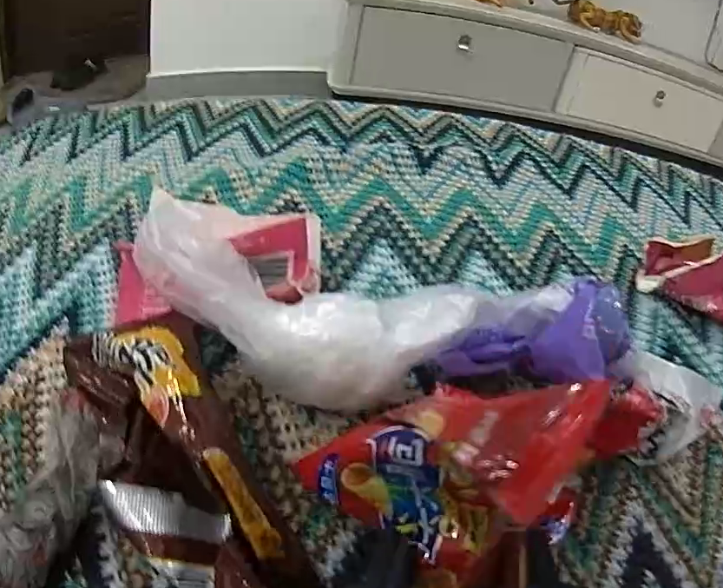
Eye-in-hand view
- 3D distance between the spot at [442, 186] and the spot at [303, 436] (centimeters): 16.7
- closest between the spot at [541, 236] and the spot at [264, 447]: spot at [264, 447]
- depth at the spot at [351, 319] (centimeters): 15.4
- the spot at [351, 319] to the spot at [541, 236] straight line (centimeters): 13.5
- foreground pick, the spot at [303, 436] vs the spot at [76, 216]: spot at [303, 436]
